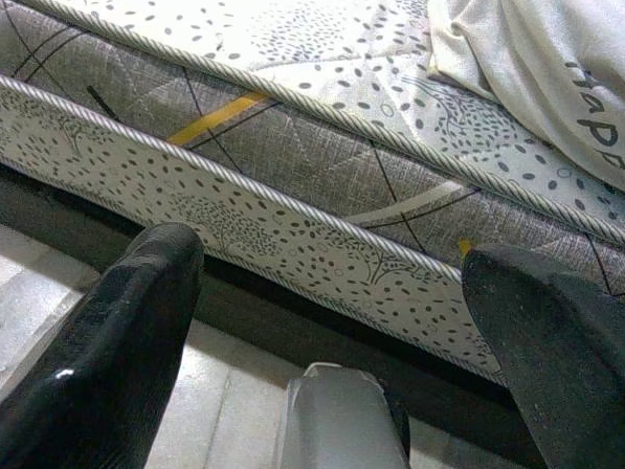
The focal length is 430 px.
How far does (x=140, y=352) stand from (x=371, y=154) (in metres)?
0.23

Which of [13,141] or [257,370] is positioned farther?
[257,370]

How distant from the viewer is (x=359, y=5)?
352 millimetres

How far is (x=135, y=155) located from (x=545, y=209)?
302mm

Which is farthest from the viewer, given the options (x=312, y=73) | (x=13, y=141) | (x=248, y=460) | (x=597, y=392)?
(x=248, y=460)

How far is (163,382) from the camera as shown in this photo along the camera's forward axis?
78 mm

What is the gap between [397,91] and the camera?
11.75 inches

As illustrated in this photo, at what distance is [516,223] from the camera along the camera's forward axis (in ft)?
0.88

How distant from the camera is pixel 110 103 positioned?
1.029 ft

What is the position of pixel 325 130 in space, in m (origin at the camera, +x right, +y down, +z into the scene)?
(0.008, -0.069, 0.280)

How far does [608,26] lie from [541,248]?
4.99 inches

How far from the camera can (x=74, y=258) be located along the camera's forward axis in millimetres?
626

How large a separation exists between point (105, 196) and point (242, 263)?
0.15 m

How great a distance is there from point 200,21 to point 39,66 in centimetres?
12.6

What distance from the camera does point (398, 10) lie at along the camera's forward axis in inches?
14.02

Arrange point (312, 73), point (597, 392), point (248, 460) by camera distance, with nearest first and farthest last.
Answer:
point (597, 392)
point (312, 73)
point (248, 460)

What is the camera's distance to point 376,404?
0.834 ft

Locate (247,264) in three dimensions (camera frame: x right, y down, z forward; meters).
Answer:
(-0.065, 0.030, 0.431)

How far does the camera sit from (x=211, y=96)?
0.958 ft

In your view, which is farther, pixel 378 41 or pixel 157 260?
pixel 378 41

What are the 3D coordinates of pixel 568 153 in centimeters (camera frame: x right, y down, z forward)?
(16.9, -5.3, 27.8)

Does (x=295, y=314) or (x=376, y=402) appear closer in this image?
(x=376, y=402)

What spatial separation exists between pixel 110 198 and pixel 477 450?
54.1 cm
